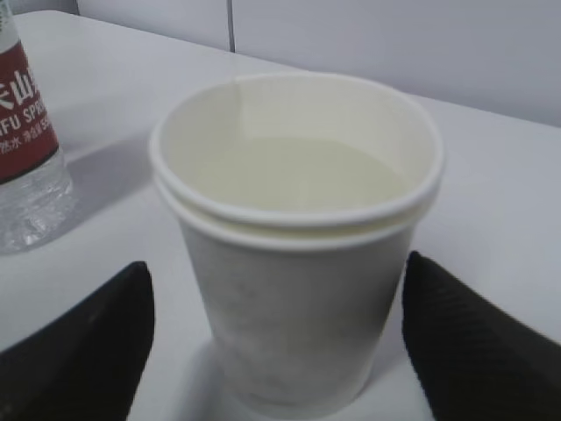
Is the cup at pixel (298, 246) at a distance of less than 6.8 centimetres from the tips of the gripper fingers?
Yep
